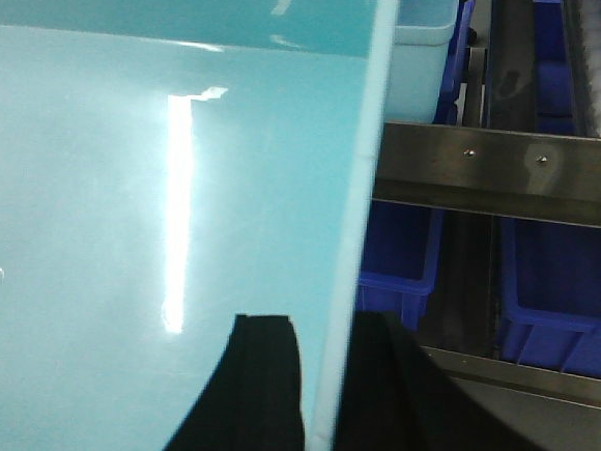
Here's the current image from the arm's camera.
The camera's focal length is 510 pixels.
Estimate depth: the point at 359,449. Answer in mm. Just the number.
75
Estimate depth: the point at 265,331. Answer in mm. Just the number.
98
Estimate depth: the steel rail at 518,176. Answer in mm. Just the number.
442
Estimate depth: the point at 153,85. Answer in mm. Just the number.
213
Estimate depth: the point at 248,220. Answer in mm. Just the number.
200
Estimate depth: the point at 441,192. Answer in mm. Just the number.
489
